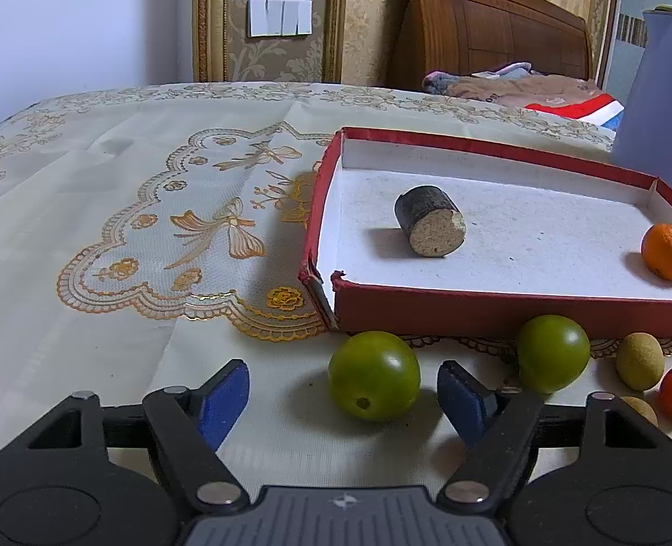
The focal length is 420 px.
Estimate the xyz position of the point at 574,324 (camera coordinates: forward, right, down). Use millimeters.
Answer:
(158, 101, 22)

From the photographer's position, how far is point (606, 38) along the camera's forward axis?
2.395 metres

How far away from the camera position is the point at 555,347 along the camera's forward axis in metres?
0.152

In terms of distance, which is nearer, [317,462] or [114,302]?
[317,462]

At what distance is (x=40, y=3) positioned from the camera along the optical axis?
53.3cm

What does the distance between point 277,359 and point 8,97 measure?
82.7 cm

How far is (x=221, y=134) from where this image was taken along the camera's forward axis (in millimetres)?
396

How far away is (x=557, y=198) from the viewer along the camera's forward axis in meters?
0.318

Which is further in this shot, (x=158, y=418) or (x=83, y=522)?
(x=158, y=418)

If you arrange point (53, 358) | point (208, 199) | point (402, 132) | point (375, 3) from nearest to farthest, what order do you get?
point (53, 358)
point (208, 199)
point (402, 132)
point (375, 3)

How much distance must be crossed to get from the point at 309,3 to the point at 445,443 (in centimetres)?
100.6

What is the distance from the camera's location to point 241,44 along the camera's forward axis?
0.815 metres

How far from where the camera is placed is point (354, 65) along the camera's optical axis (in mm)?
1086

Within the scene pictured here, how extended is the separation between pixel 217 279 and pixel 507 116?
0.514 m

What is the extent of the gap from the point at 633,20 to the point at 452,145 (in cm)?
363.1

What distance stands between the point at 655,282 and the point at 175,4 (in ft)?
3.148

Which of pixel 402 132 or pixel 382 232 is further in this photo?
pixel 402 132

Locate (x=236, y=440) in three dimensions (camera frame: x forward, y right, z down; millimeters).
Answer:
(140, -36, 60)

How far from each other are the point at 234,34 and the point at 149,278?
0.783 m

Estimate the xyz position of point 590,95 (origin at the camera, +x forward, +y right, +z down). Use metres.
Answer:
(1.417, 1.060, -0.739)

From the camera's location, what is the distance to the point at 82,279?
20.4 centimetres

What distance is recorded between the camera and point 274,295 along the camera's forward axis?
0.678ft

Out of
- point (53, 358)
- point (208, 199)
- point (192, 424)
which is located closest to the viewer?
point (192, 424)
